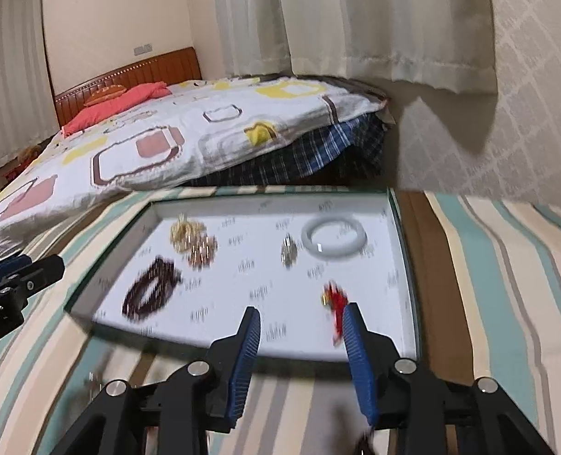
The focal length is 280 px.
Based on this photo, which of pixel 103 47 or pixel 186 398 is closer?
pixel 186 398

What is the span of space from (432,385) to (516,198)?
807 millimetres

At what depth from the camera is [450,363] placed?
166 mm

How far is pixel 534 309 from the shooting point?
178mm

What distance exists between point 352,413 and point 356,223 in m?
0.20

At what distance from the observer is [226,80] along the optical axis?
1583 millimetres

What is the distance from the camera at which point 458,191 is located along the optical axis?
0.75 meters

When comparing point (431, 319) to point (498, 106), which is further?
point (498, 106)

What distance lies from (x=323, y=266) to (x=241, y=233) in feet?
0.37

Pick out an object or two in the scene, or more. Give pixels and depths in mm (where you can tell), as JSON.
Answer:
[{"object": "pale bangle", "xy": [334, 237]}, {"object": "red tasselled charm", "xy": [334, 299], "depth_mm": 222}]

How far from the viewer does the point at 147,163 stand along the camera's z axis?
2.059 ft

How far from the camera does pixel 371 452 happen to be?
12.3 cm

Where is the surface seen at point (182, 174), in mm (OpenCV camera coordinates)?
(-235, -128, 639)

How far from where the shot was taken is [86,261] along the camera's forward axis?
1.115 ft

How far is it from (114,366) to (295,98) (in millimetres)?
840

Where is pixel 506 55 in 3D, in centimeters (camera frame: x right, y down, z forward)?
(54.3, -44.5, 42.8)

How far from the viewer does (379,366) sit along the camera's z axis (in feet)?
0.24

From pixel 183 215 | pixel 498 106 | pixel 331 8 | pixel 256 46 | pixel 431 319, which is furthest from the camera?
pixel 256 46
